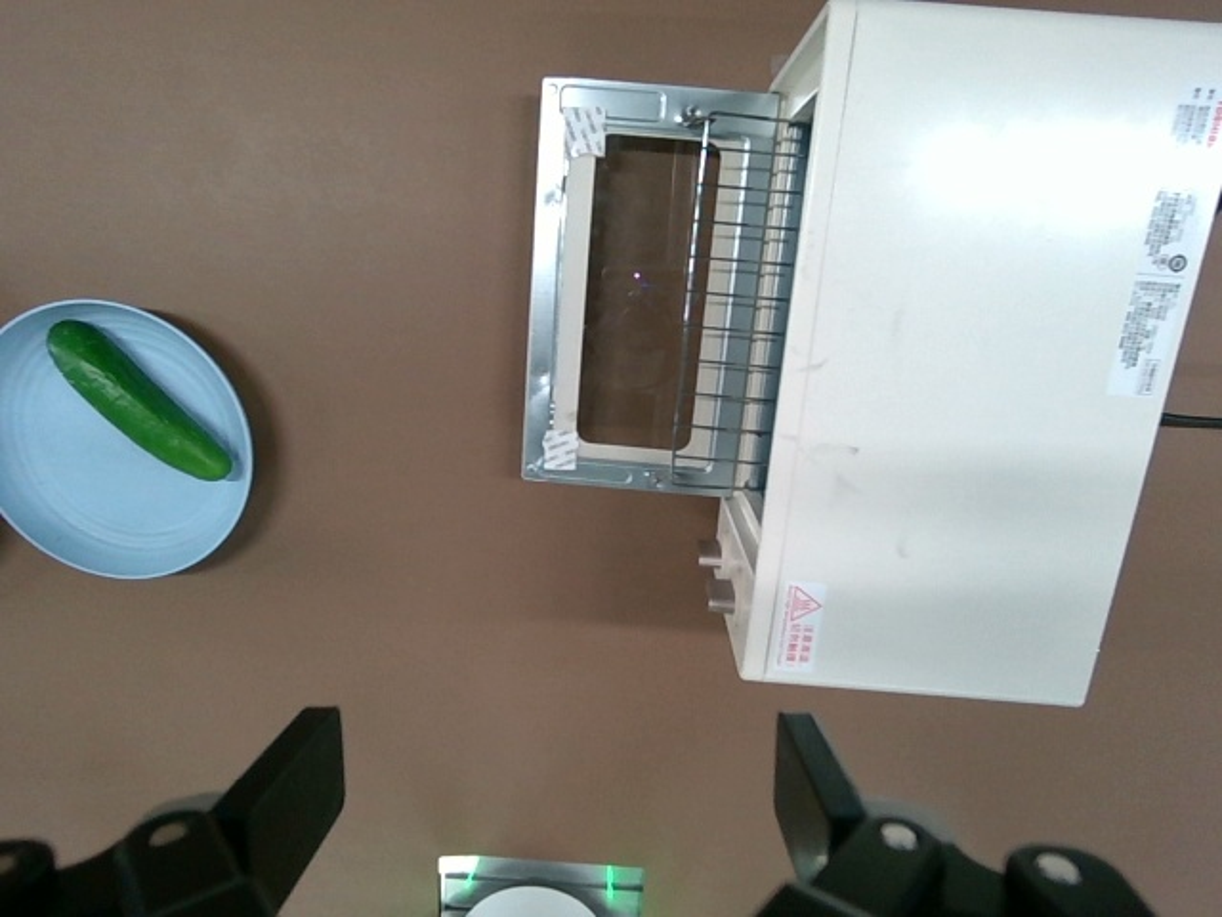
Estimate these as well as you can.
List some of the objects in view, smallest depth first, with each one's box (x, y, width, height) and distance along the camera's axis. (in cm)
white toaster oven: [523, 0, 699, 705]; 36.8 cm
green cucumber: [46, 319, 187, 162]; 54.9 cm
light blue plate: [0, 300, 252, 279]; 60.3 cm

